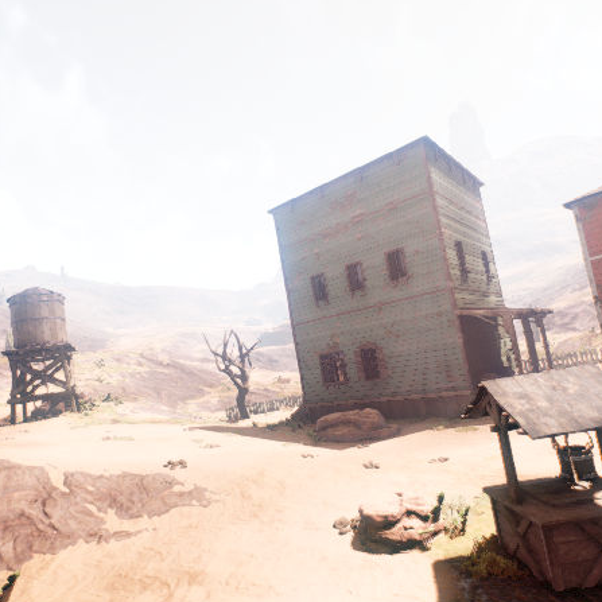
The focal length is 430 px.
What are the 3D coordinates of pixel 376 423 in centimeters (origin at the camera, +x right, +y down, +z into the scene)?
(270, 449, 1563)

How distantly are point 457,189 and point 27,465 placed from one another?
19918 millimetres

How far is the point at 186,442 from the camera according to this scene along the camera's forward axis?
14800 mm

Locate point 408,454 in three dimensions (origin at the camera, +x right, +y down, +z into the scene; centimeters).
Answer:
(306, 444, 1235)

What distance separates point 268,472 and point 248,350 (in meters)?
18.2

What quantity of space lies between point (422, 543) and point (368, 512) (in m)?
0.88

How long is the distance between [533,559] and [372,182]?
1647 centimetres

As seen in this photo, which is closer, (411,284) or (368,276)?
(411,284)

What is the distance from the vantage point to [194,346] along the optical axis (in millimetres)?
66910

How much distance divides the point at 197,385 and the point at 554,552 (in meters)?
39.0

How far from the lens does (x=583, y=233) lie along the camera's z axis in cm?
1606

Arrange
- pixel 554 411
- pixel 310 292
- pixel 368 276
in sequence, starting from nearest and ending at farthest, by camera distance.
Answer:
pixel 554 411, pixel 368 276, pixel 310 292

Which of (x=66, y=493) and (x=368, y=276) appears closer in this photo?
(x=66, y=493)

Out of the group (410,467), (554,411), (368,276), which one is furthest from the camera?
(368,276)

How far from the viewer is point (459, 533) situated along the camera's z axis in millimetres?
6579

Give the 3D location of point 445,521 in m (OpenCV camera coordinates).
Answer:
(2.29, 3.56, 6.87)

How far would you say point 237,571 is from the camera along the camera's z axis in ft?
20.6

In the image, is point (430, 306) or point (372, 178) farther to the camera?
point (372, 178)

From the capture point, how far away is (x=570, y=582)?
4.84 meters

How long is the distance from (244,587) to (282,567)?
28.4 inches

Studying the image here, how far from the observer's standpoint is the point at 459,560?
5.82 meters

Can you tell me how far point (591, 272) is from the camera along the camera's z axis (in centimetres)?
1585

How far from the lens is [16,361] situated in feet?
65.2
